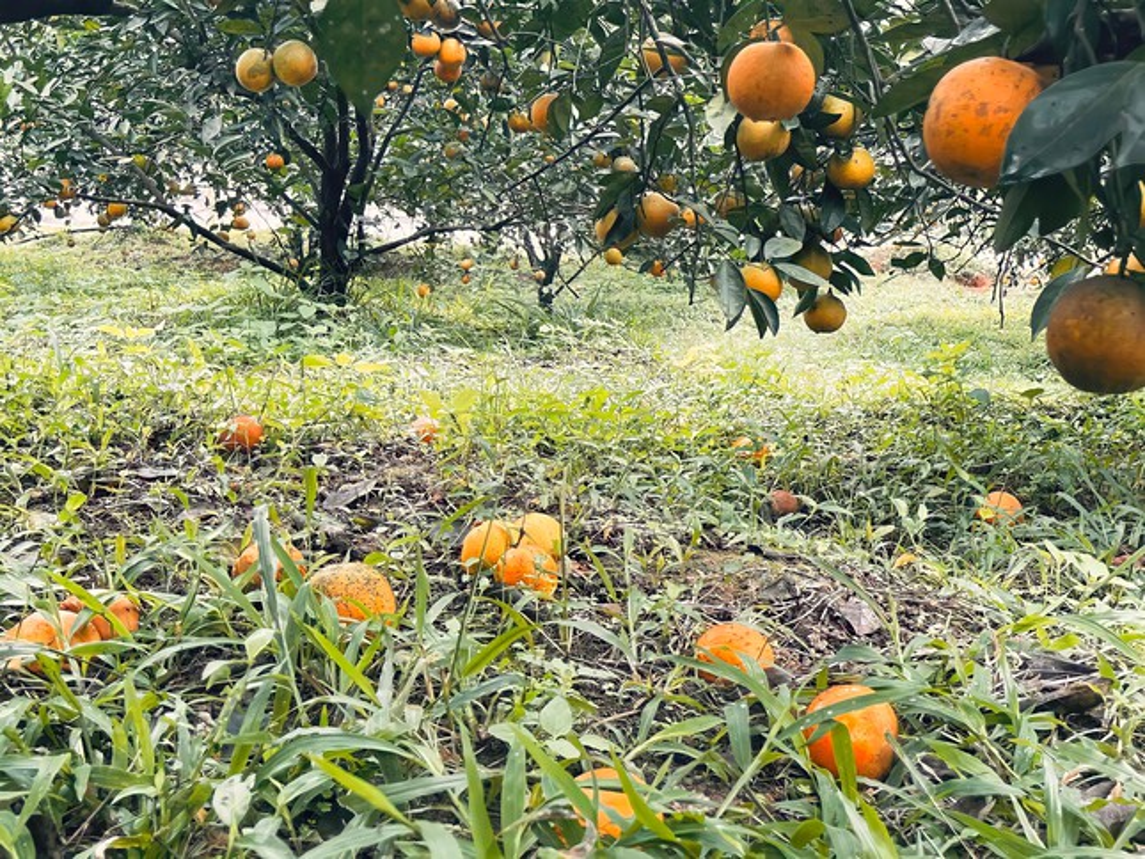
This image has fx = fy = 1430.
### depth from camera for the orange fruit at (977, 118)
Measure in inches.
Maybe 30.1 in.

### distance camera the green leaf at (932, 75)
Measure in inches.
Roughly 33.4 in from the viewpoint.

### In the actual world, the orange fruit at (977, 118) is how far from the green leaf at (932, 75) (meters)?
Straight line: 0.094 m.

